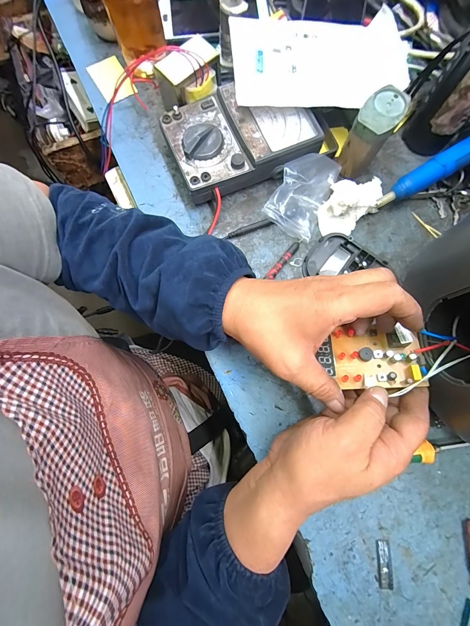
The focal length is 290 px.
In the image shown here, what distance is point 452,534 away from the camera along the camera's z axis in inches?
11.06

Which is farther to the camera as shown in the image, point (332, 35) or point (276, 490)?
point (332, 35)

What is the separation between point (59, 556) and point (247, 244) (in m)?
0.309

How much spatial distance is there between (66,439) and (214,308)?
0.473 ft

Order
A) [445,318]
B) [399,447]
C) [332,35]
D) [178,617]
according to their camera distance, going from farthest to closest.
[332,35] > [445,318] > [178,617] > [399,447]

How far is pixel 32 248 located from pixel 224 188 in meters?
0.207

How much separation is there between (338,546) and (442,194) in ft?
1.329

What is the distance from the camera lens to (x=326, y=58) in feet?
1.120

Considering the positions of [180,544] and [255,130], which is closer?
[180,544]

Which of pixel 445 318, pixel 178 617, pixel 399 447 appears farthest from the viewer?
pixel 445 318

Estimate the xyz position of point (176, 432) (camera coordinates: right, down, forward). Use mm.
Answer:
(-78, 159, 380)

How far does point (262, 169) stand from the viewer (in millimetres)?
330

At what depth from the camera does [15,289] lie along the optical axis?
235mm

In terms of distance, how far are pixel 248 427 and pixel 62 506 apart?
0.567 ft

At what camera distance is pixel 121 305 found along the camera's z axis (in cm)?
30.2

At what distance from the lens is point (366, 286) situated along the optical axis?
0.705ft

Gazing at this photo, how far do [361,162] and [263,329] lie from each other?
0.802 feet

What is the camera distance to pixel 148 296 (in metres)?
0.263

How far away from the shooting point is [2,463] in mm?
179

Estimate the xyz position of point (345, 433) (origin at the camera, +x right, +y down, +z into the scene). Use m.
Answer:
(0.082, 0.089, 0.213)

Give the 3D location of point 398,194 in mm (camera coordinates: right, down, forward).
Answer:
(188, -136, 328)

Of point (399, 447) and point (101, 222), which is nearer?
point (399, 447)

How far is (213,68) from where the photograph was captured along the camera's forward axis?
338 millimetres
